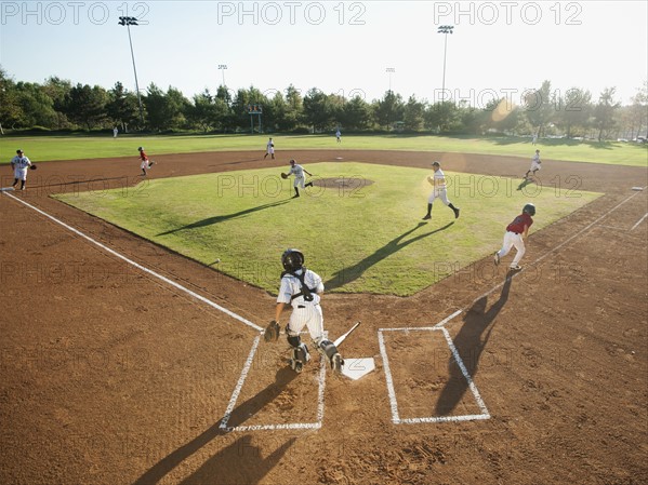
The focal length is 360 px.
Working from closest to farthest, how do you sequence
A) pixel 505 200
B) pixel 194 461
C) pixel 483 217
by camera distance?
1. pixel 194 461
2. pixel 483 217
3. pixel 505 200

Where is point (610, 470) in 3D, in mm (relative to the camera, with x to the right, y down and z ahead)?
(3848, 3064, 4881)

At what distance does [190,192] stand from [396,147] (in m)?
35.8

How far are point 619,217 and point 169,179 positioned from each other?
85.1 feet

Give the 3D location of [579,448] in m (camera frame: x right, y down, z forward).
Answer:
(3.64, 2.95, 5.19)

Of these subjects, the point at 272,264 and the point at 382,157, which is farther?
the point at 382,157

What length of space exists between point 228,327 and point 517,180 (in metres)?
24.2

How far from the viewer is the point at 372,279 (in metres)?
10.3

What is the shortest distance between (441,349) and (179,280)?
7254 millimetres

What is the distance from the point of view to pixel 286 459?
5.05 m

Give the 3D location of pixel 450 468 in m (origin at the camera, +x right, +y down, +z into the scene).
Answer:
(1.71, 3.06, 4.91)

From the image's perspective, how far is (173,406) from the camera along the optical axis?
5946 mm

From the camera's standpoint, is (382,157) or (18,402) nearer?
(18,402)

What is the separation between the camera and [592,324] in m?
8.20

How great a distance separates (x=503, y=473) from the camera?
4.84 m

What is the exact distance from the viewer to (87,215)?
658 inches

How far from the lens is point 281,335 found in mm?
7928

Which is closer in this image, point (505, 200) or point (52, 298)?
point (52, 298)

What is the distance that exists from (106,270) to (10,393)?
17.2 feet

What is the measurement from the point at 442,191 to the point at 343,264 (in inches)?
258

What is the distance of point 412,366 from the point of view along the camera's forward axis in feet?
22.5

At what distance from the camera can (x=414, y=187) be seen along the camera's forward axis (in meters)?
22.8

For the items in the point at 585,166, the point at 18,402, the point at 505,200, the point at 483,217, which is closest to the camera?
the point at 18,402
